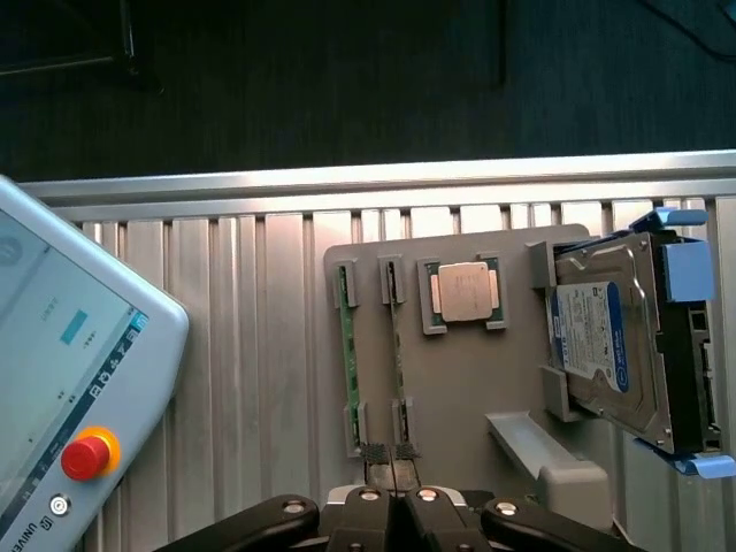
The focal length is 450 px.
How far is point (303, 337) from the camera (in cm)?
36.8
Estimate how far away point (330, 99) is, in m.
1.238
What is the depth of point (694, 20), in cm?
121.9
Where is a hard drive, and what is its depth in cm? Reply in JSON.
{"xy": [629, 334], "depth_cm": 22.6}
